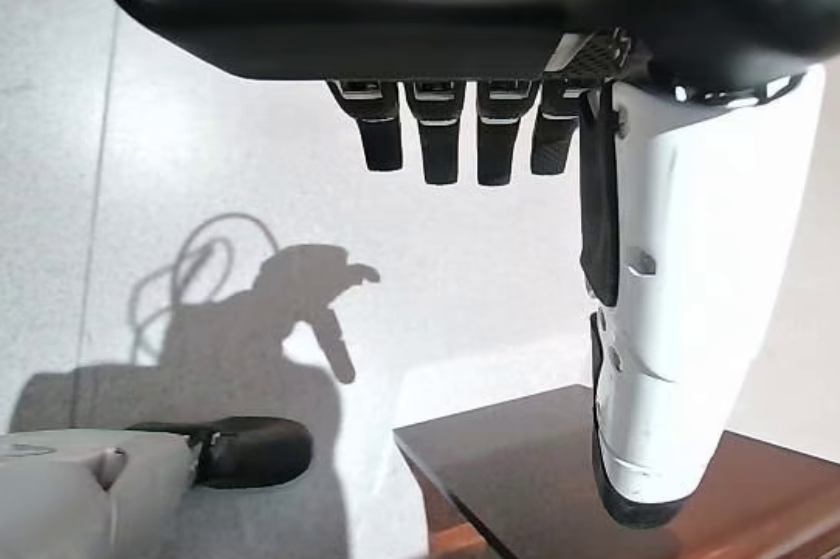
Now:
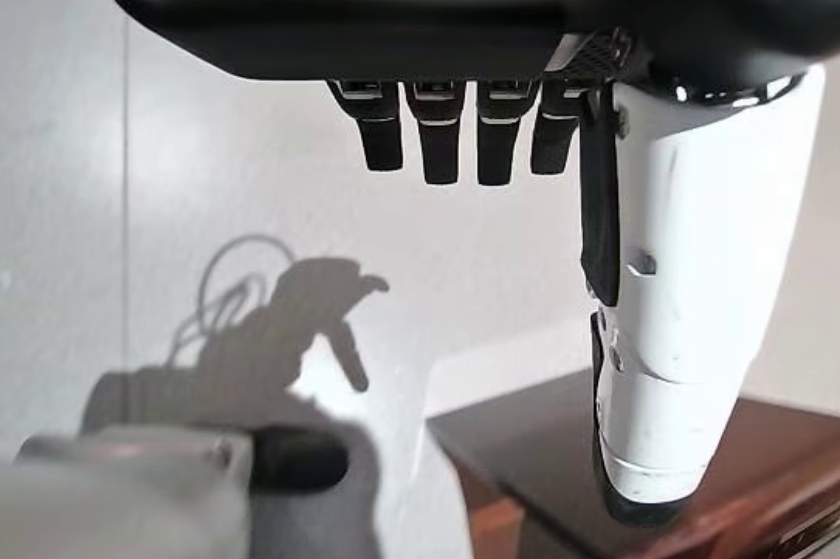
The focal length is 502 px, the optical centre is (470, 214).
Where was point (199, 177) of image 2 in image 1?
[180, 156]
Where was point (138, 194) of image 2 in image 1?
[114, 168]
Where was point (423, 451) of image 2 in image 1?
[388, 463]
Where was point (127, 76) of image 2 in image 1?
[115, 44]
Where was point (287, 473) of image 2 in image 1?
[243, 475]
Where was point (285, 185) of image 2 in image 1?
[271, 172]
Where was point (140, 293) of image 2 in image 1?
[105, 272]
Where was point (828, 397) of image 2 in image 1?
[804, 436]
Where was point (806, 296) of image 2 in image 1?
[790, 332]
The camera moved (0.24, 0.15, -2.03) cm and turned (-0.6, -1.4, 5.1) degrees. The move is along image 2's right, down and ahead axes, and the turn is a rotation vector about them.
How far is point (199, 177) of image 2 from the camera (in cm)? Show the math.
Match in image 1: (180, 156)
Lens distortion: small
Without the rotation = (180, 156) rotated by (0.6, 1.4, -5.1) degrees = (192, 177)
Disparity in x = 192 - 199 = -7 px, too small to triangulate
Estimated depth ≈ 59.0 cm
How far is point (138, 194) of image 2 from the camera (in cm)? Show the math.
Match in image 1: (114, 168)
Lens distortion: small
Without the rotation = (114, 168) rotated by (0.6, 1.4, -5.1) degrees = (129, 194)
Disparity in x = 129 - 138 = -9 px, too small to triangulate
Estimated depth ≈ 56.3 cm
